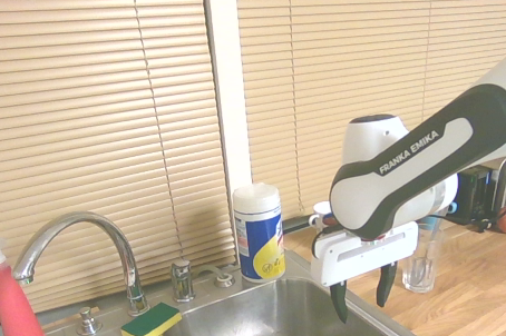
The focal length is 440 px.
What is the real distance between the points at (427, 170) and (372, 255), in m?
0.290
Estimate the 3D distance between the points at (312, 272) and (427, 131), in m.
0.328
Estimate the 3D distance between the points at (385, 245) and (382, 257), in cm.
2.2
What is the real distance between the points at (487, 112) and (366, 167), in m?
0.152
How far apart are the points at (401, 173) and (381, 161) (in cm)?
2.9
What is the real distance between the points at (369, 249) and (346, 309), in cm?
11.5
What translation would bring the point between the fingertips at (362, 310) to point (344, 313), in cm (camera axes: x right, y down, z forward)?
-3.8, -0.4, -3.6
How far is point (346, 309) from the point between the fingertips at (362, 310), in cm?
5.4
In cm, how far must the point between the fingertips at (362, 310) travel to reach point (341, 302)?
7.2
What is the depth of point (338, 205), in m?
0.564
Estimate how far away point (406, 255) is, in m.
0.768
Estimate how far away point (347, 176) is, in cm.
55.1
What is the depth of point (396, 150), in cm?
48.9
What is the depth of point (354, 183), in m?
0.540
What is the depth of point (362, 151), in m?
0.636
